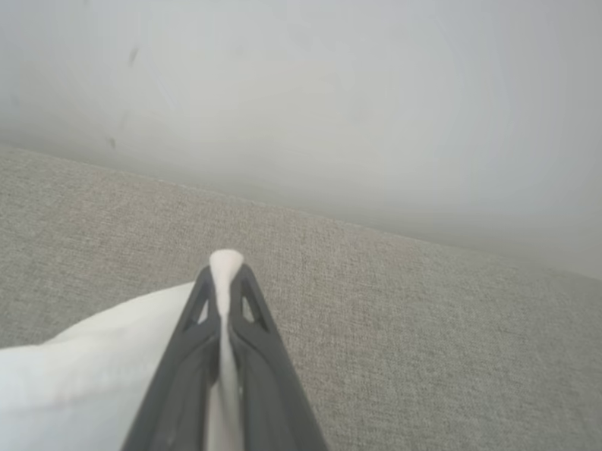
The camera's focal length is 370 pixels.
Is the gap between the camera and the surface at [187, 164] smaller than 700 mm?
Yep

Is it more than 170 mm from the camera to the white sleeve @ [18, 411]?
Nope

the surface at [502, 355] further from lens than the surface at [394, 103]
Nope

What's the range from the camera to the surface at [94, 54] (millimeters)?
282 mm

